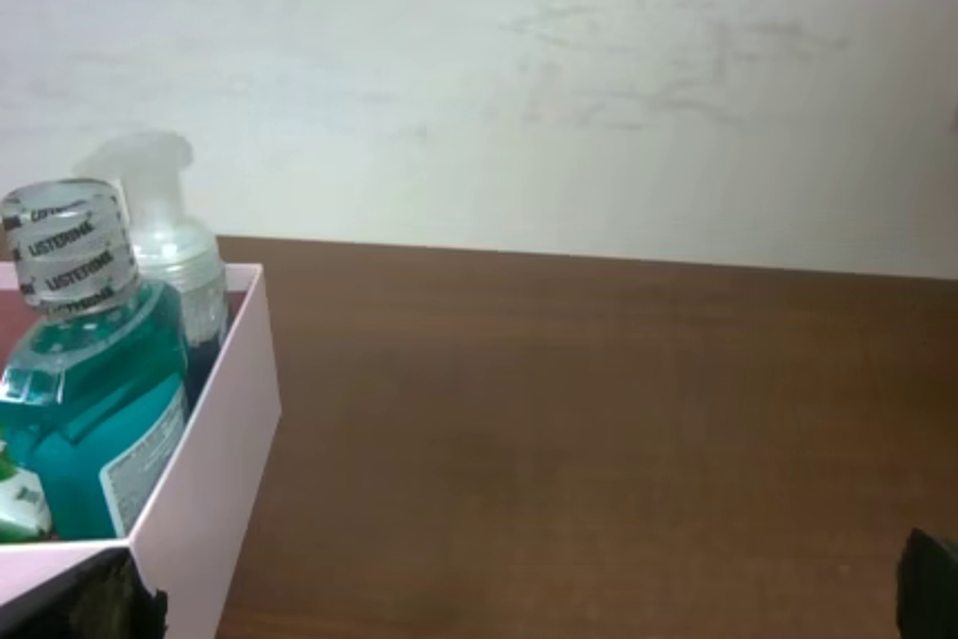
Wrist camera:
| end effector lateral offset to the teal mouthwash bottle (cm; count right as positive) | -12.3 |
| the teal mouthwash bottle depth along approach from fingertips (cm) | 11.7 |
